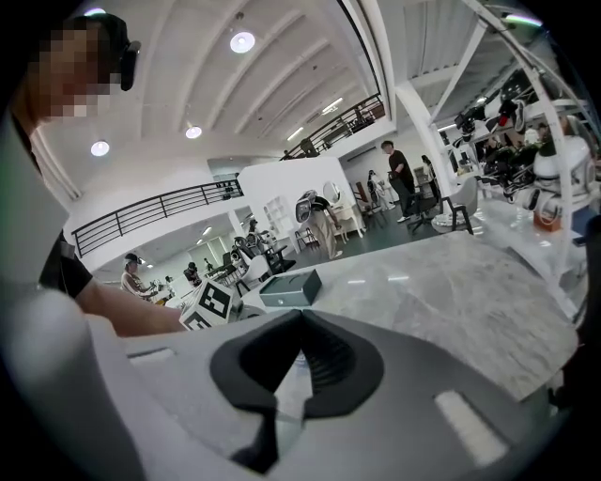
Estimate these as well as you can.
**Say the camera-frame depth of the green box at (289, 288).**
about 55.5 cm

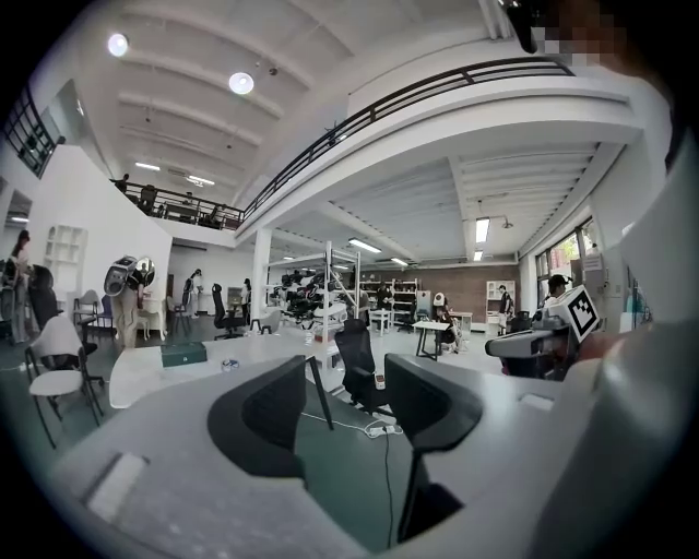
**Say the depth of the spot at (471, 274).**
about 515.8 cm

